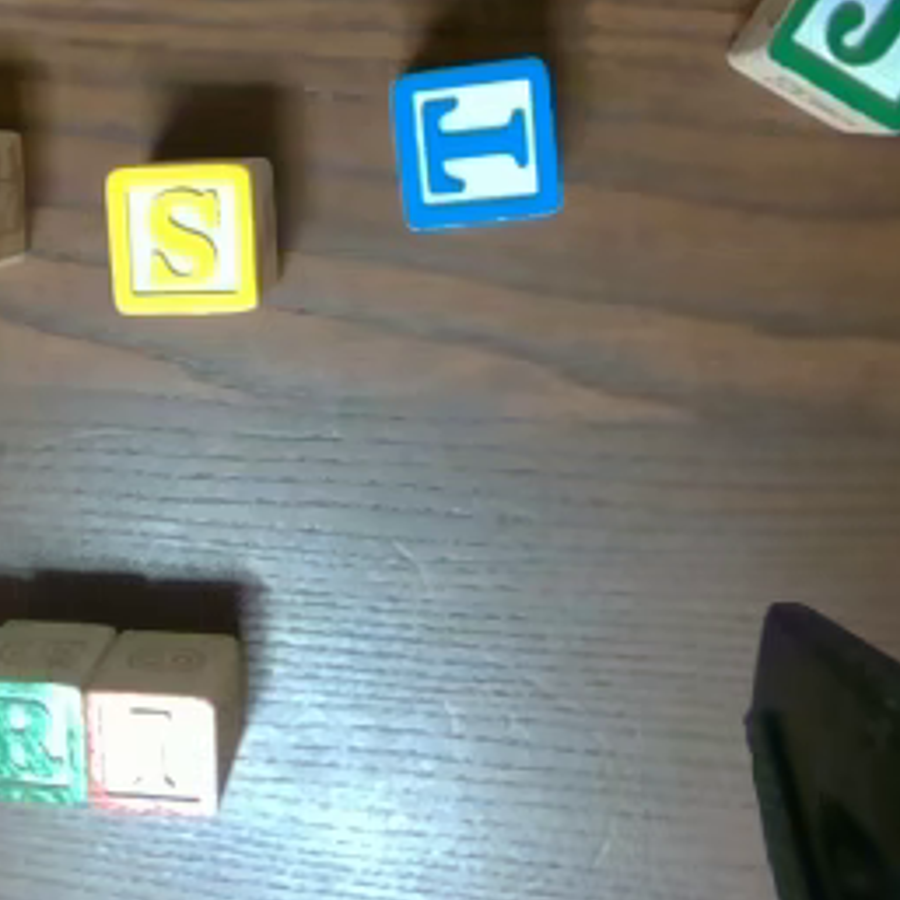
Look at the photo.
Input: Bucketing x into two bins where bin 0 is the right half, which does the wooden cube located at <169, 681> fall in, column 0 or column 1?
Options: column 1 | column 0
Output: column 1
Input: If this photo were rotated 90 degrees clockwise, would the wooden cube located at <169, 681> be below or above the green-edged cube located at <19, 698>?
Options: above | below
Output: below
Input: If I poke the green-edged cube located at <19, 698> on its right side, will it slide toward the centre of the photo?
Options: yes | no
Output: no
